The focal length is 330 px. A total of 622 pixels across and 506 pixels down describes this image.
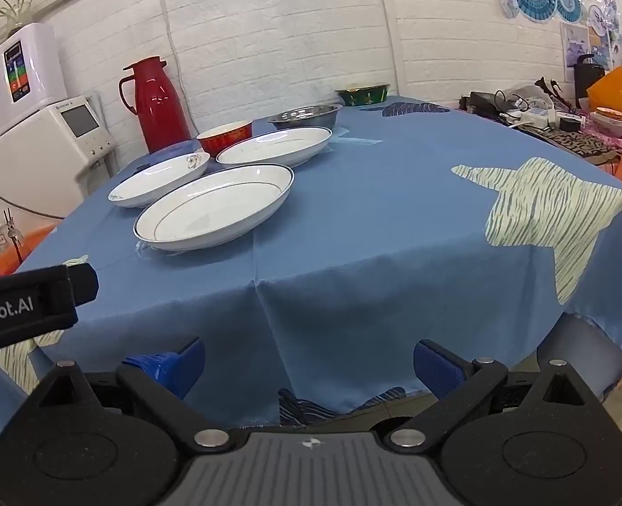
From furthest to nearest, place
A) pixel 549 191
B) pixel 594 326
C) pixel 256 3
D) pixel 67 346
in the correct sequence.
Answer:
pixel 256 3 → pixel 594 326 → pixel 549 191 → pixel 67 346

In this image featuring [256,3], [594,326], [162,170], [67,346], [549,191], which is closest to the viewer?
[67,346]

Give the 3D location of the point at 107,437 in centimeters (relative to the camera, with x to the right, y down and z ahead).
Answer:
(-3.9, 3.5, 4.8)

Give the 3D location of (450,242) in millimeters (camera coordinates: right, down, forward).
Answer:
(108, -8, 244)

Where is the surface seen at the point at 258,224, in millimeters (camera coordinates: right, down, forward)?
(-46, -25, 291)

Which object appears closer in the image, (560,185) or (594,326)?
(560,185)

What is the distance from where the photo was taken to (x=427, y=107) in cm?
71.8

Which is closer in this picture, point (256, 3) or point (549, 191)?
point (549, 191)

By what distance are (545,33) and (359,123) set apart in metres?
1.119

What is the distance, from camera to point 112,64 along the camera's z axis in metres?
0.809

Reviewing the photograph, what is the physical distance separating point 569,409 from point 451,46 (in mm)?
1238

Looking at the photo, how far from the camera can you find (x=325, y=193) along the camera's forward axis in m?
0.356

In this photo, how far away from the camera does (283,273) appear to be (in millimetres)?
246

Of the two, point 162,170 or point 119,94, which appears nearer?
point 162,170

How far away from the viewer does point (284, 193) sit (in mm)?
297

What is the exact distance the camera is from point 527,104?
2.790 ft

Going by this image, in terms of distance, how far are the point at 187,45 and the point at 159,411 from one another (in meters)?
1.083

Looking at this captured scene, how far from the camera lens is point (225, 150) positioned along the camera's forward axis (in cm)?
51.3

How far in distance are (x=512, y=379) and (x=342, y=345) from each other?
0.623 feet

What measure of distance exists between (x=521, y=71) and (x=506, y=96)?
0.275 meters

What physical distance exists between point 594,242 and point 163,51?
1.129 m

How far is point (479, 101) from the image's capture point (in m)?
0.915

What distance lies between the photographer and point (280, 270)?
0.818 ft
